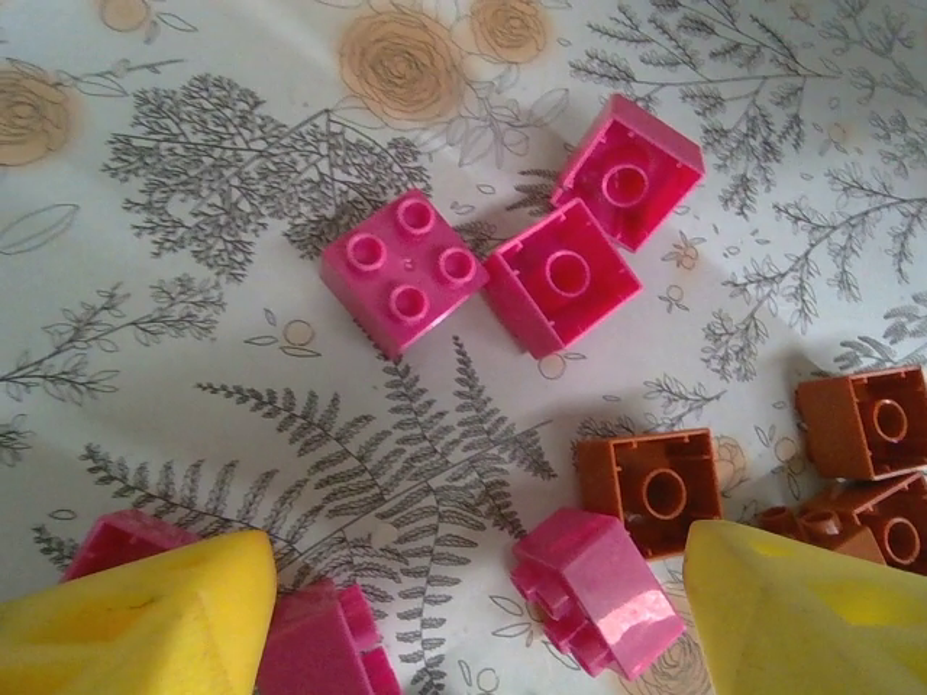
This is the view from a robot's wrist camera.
Query: If the photo were rotated 180 degrees, which side of the pink block at column 400, row 271 would the pink lego at column 613, row 618 be on, left or right? Return JSON.
Result: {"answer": "left"}
Query: If a robot wrongly reported which side of the pink lego at column 613, row 618 the pink block at column 400, row 271 is on, what did it report, right or left? Return JSON.
Result: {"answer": "right"}
